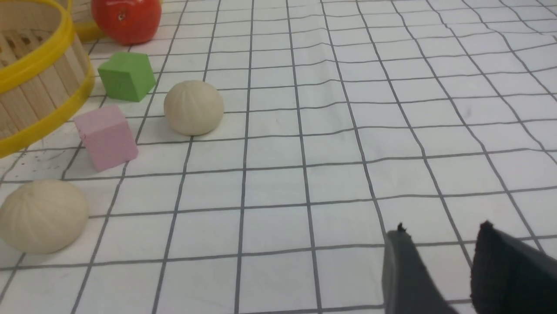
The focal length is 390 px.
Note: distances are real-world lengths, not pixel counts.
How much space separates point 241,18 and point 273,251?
1.217ft

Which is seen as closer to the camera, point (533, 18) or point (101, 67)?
point (101, 67)

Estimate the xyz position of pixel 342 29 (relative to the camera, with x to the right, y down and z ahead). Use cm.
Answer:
(6.9, -16.7, 49.0)

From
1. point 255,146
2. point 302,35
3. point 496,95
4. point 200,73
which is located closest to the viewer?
point 255,146

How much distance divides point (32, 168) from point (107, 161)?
67 mm

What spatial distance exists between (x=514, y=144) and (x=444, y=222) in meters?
0.110

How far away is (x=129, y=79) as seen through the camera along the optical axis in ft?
1.231

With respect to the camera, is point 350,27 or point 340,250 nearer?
point 340,250

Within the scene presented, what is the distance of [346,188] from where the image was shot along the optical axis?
295 millimetres

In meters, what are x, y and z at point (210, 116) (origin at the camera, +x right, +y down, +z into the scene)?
(-0.065, -0.041, 0.337)

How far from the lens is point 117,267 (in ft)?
0.835

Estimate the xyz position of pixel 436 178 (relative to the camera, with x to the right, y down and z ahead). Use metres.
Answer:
(0.113, 0.010, 0.299)

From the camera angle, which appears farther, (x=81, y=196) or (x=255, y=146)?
(x=255, y=146)

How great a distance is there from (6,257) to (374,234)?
0.246 metres

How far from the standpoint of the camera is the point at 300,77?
41.3 cm

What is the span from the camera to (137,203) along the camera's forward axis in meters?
0.294

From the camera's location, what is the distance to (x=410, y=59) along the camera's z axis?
1.404 feet

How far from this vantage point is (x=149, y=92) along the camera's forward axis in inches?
15.87

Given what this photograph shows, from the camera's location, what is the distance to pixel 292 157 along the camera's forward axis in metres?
0.323

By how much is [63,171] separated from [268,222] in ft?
0.589

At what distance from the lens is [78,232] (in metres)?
0.262

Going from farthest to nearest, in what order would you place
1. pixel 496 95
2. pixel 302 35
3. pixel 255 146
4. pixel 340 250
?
pixel 302 35 → pixel 496 95 → pixel 255 146 → pixel 340 250

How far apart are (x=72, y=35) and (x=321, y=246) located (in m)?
0.312
